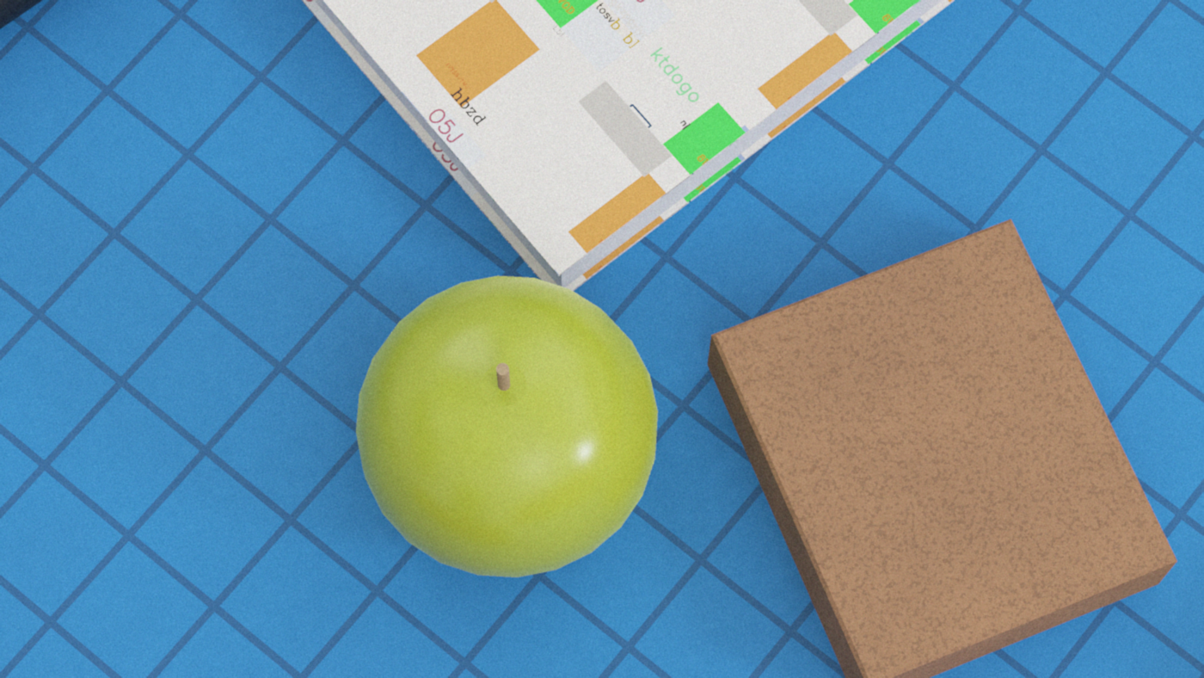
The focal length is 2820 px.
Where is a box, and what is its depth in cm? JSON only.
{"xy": [937, 459], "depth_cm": 59.3}
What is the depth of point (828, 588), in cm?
58.4
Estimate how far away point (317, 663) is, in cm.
60.1
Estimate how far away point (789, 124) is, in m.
0.640
